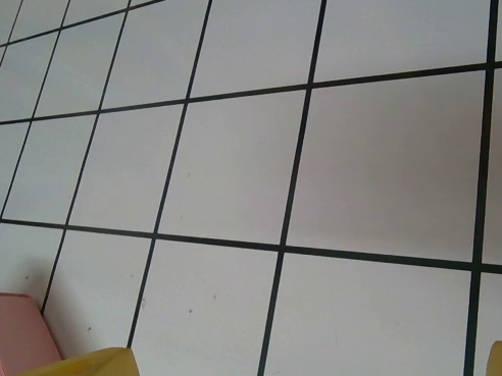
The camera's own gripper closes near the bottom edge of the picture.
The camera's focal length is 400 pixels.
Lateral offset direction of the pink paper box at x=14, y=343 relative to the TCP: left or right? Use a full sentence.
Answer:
To reach the pink paper box, the hand has to go left.
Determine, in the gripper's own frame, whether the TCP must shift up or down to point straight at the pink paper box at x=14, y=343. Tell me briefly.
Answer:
The gripper should go down.
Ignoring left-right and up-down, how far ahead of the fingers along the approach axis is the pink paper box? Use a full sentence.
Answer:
Measured along the approach axis, the fingertips are short of the pink paper box by 0.131 metres.
